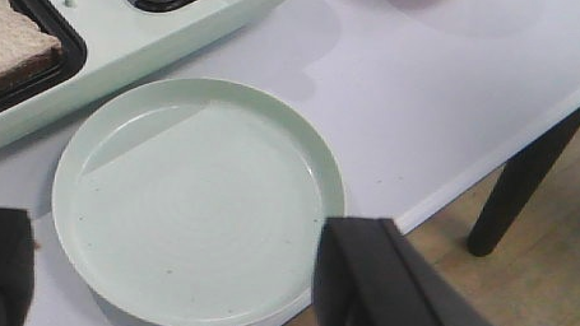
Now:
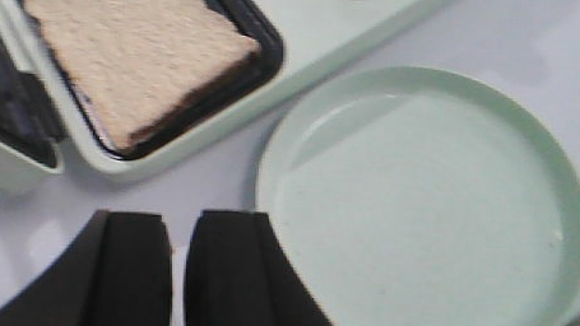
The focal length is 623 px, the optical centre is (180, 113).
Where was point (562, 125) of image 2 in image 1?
[329, 133]
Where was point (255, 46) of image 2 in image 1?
[57, 43]
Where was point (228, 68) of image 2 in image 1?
[29, 61]
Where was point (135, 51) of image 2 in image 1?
out of view
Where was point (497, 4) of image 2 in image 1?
[277, 41]
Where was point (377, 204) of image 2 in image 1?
[171, 199]
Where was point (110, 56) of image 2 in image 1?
out of view
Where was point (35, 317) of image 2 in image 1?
on the gripper
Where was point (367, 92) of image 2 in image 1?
[166, 103]
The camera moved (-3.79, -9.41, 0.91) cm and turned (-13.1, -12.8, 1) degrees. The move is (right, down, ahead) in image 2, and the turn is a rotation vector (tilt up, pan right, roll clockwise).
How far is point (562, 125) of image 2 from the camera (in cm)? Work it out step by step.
In image 1: (329, 133)
Lens distortion: small
Corrected for the turn = (329, 133) rotated by (13.1, 12.8, -1) degrees = (492, -20)
Shift in y = -20 − 125 = -145 px
Pixels from centre = -20 − 113 = -133 px
Depth = (focal length × move down − pixels from centre × move ahead) / shift = (623 × (-9.41) − (-133) × 0.91) / (-145) = (-5862.43 − (-121.03)) / (-145) = -5741.4 / (-145) = 39.6 cm
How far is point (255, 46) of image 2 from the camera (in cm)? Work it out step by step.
In image 1: (57, 43)
Lens distortion: small
Corrected for the turn = (57, 43) rotated by (13.1, 12.8, -1) degrees = (193, -104)
Shift in y = -104 − 46 = -150 px
Pixels from centre = -104 − 113 = -217 px
Depth = (focal length × move down − pixels from centre × move ahead) / shift = (623 × (-9.41) − (-217) × 0.91) / (-150) = (-5862.43 − (-197.47)) / (-150) = -5664.96 / (-150) = 37.8 cm
